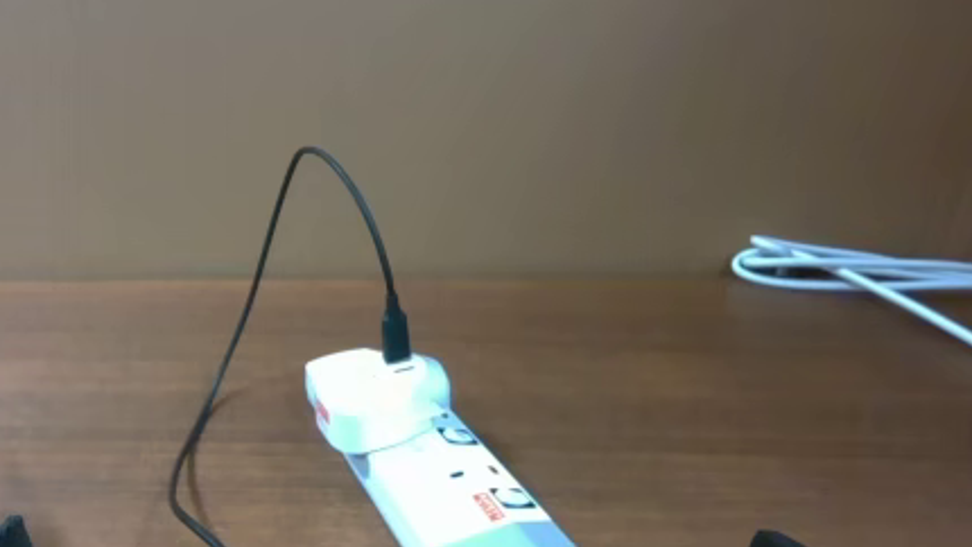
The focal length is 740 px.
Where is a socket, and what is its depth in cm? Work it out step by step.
Position in the image: (439, 491)
Endpoints: (379, 516), (485, 446)
Apparent size = √((485 − 379)² + (516 − 446)²) = 127 px
Real size ≈ 6.6 cm
Distance from the camera = focal length × real size / apparent size = 740 × 6.6 / 127 = 38.5 cm
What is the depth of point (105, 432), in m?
0.438
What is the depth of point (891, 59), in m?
0.581
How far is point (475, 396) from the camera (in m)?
0.473
